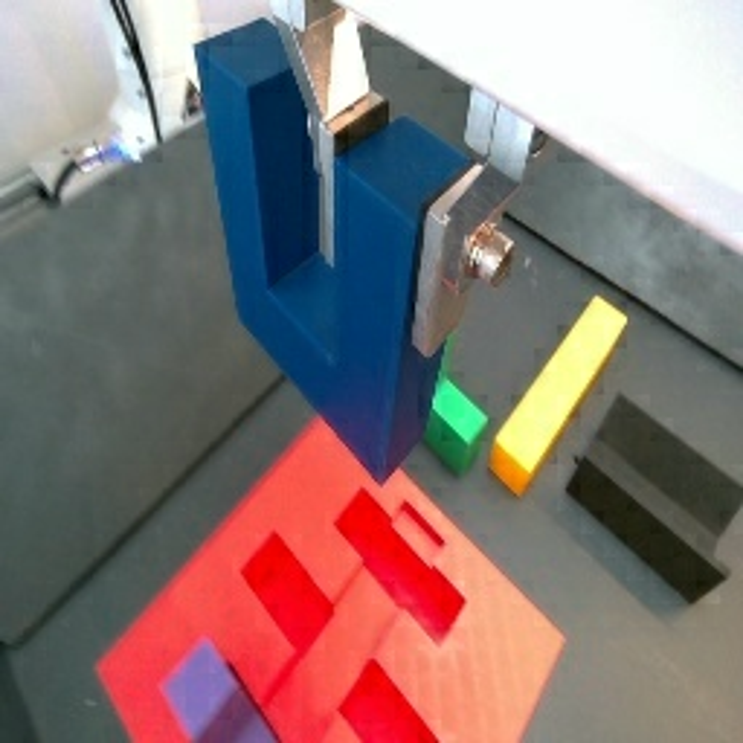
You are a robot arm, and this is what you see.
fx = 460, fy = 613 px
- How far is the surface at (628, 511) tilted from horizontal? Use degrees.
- Approx. 89 degrees
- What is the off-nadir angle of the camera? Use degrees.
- Approx. 39 degrees
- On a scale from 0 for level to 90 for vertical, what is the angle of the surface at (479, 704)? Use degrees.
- Approx. 1 degree
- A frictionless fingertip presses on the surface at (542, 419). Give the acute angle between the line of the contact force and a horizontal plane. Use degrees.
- Approx. 90 degrees
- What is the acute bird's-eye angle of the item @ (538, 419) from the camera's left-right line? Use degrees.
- Approx. 46 degrees
